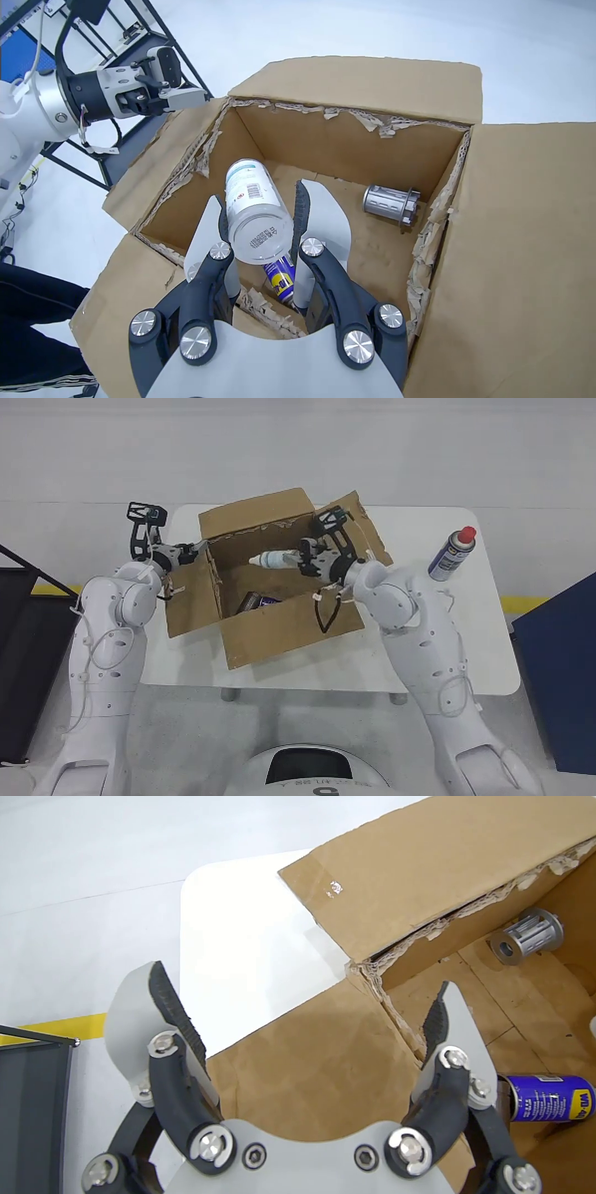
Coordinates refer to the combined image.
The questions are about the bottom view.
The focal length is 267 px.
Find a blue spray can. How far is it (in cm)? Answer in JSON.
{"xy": [550, 1097], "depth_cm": 23.1}
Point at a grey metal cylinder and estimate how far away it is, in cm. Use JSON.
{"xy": [529, 939], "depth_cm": 28.9}
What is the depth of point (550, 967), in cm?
32.2
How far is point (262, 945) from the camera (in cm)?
34.4
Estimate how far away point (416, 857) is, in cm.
19.5
